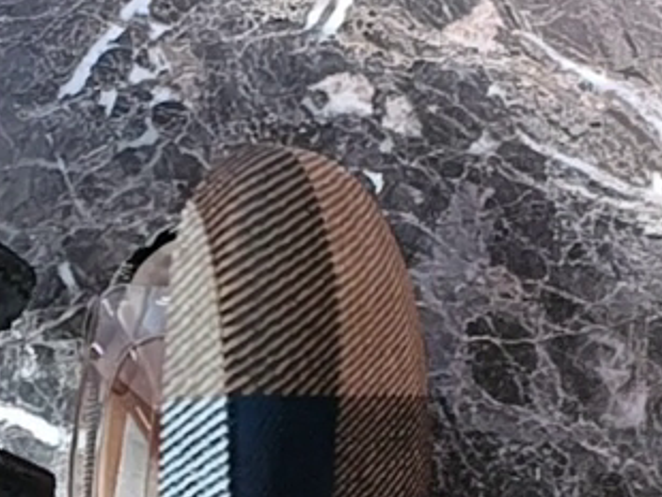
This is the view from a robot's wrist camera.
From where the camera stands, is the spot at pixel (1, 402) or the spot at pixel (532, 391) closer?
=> spot at pixel (532, 391)
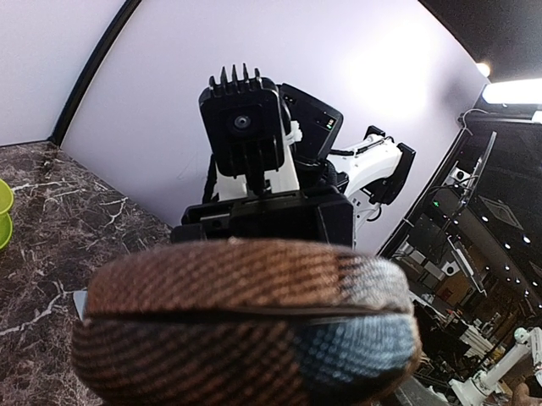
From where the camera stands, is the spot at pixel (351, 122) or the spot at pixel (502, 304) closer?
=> spot at pixel (351, 122)
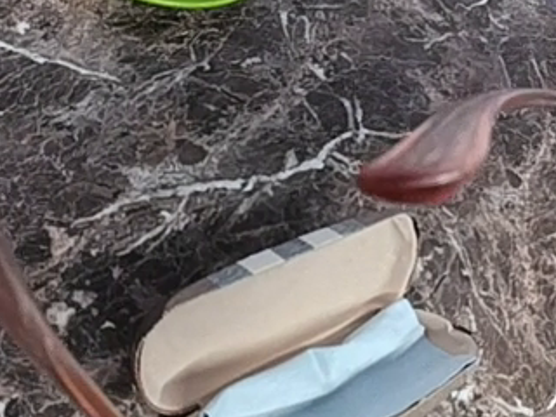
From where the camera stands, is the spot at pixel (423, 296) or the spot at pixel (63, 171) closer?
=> spot at pixel (63, 171)
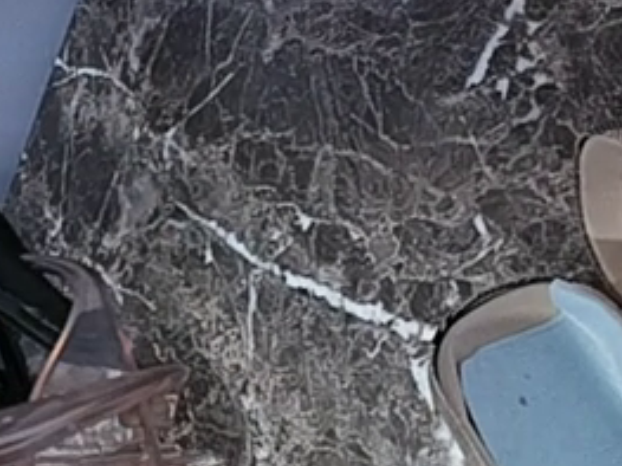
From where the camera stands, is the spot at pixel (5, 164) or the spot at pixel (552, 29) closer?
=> spot at pixel (552, 29)
